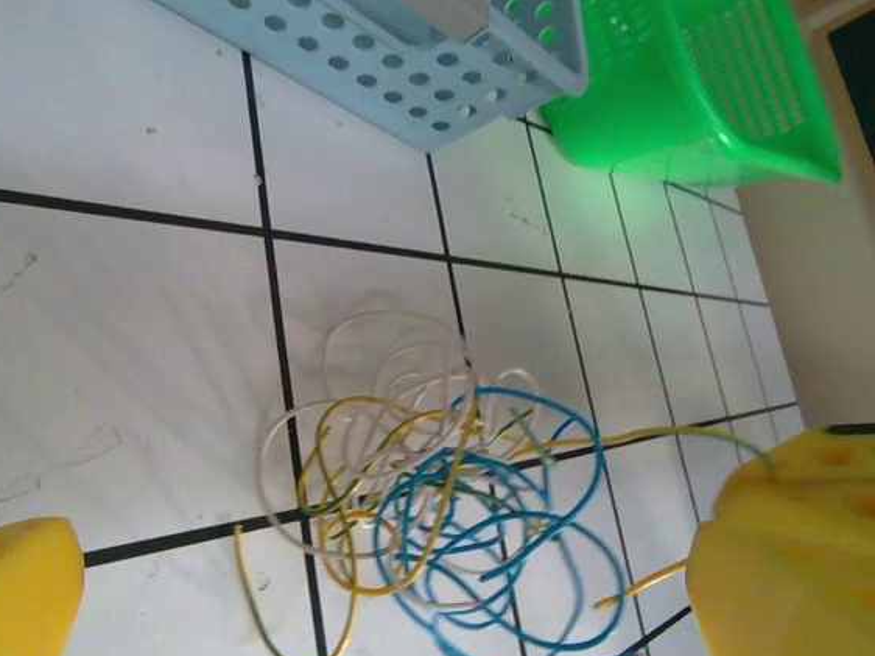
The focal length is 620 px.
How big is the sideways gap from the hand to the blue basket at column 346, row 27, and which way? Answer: Left: 0.5 inches
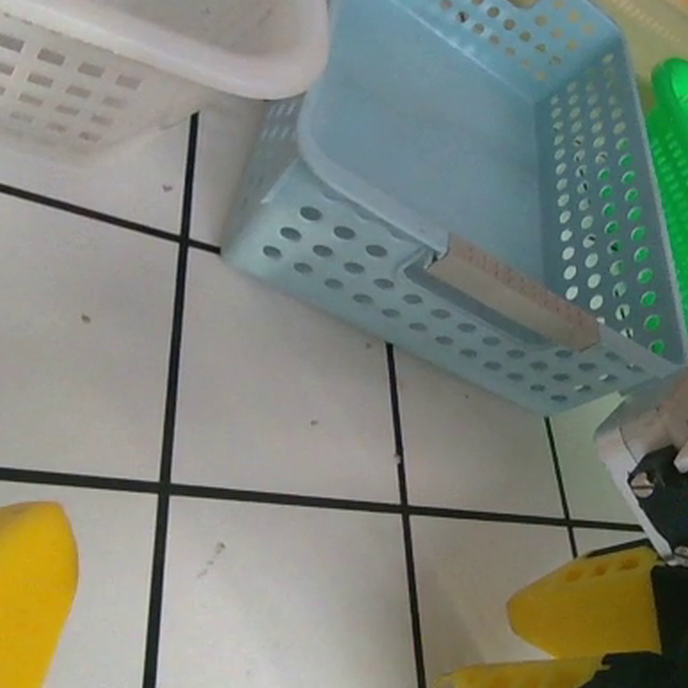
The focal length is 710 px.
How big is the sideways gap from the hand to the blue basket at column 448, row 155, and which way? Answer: Right: 0.8 inches
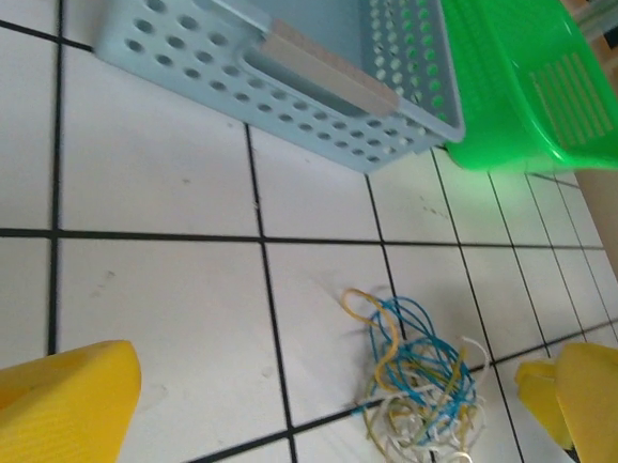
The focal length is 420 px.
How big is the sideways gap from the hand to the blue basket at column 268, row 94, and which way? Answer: Left: 1.6 inches
